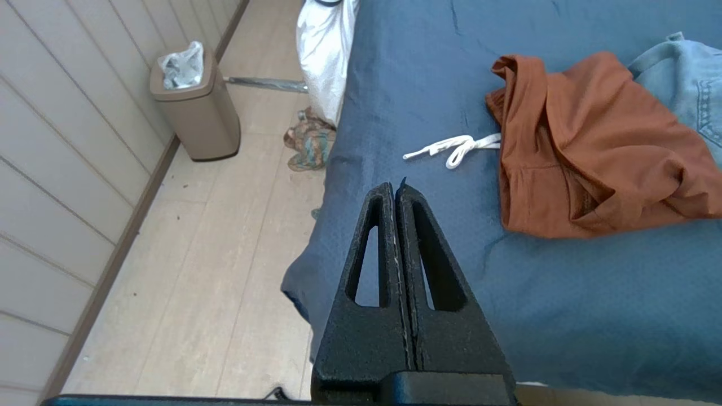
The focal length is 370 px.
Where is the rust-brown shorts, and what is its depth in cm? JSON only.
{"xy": [598, 147], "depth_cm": 46.2}
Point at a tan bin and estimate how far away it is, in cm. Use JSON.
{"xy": [197, 107], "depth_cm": 111.2}
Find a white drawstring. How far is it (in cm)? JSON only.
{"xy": [464, 144], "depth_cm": 51.7}
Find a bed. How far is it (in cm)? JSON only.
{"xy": [564, 316], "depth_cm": 44.5}
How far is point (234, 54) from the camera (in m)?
1.575
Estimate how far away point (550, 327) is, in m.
0.447
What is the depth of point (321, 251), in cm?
50.7
